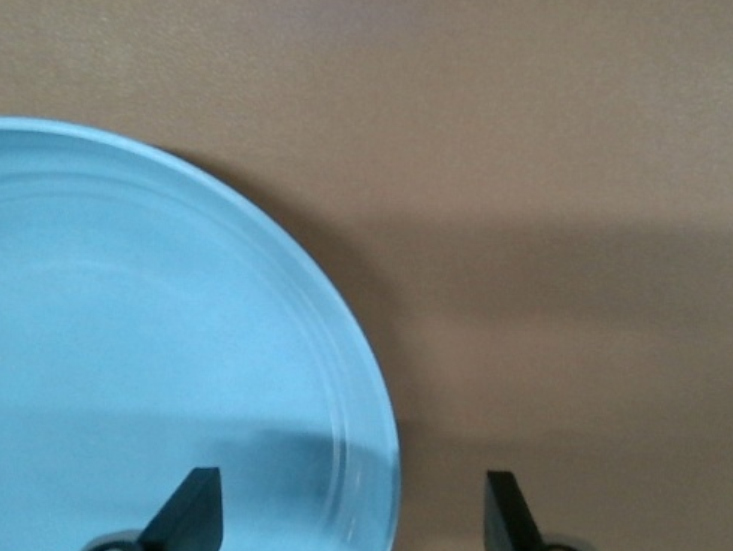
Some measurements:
**Question:** I'd like the distance from the camera to the spot at pixel [609, 408]. [inches] Answer in a sentence.
**Answer:** From the lens, the spot at pixel [609, 408] is about 7.1 in away.

**Question:** The spot at pixel [443, 54] to the spot at pixel [21, 20], how far? [inches] Answer in a sentence.
**Answer:** Measured in 3D, the distance from the spot at pixel [443, 54] to the spot at pixel [21, 20] is 4.6 in.

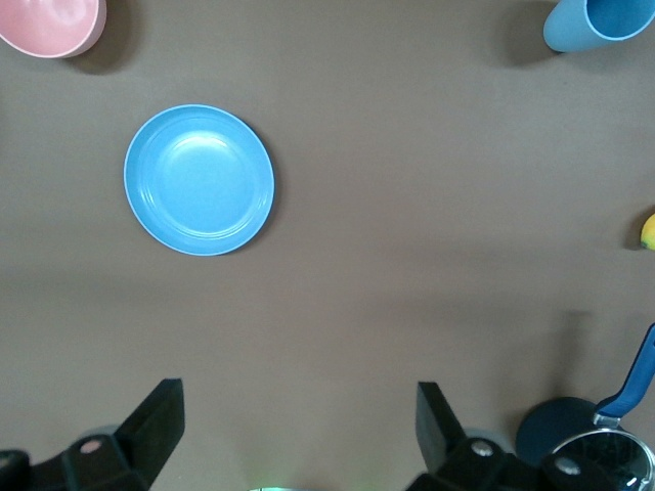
**Question:** I'd like the distance from the camera to the spot at pixel [314, 244]. [inches] Answer in a sentence.
**Answer:** From the lens, the spot at pixel [314, 244] is about 22.2 in away.

**Question:** The spot at pixel [59, 62] to the spot at pixel [51, 409], how far? [inches] Answer in a sentence.
**Answer:** Measured in 3D, the distance from the spot at pixel [59, 62] to the spot at pixel [51, 409] is 20.6 in.

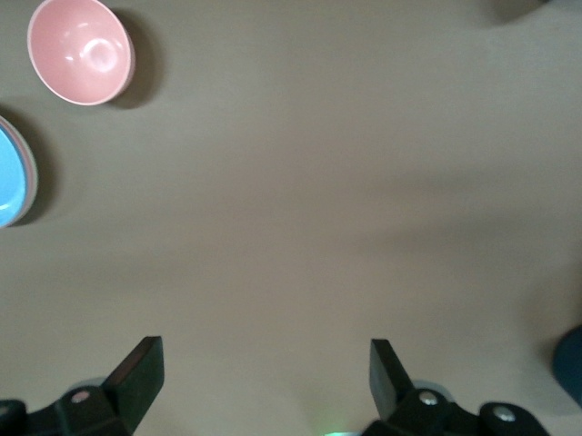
**Question:** I'd like the distance from the camera to the spot at pixel [234, 211]. [inches] Answer in a sentence.
**Answer:** From the lens, the spot at pixel [234, 211] is about 22.0 in away.

**Question:** The spot at pixel [185, 225] to the spot at pixel [25, 224], how far? [inches] Answer in a sentence.
**Answer:** Measured in 3D, the distance from the spot at pixel [185, 225] to the spot at pixel [25, 224] is 10.8 in.

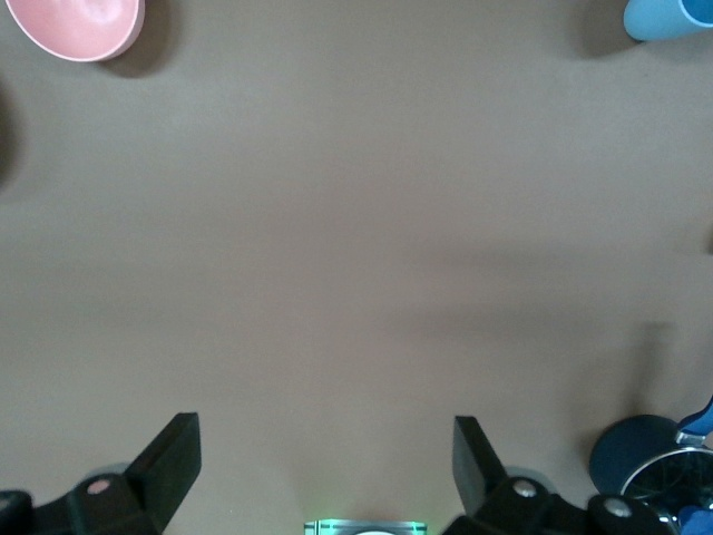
**Question:** I'd like the distance from the camera to the spot at pixel [603, 71]. [inches] Answer in a sentence.
**Answer:** From the lens, the spot at pixel [603, 71] is about 20.0 in away.

**Question:** The spot at pixel [611, 301] to the spot at pixel [221, 470], how far? [inches] Answer in a sentence.
**Answer:** Measured in 3D, the distance from the spot at pixel [611, 301] to the spot at pixel [221, 470] is 24.3 in.

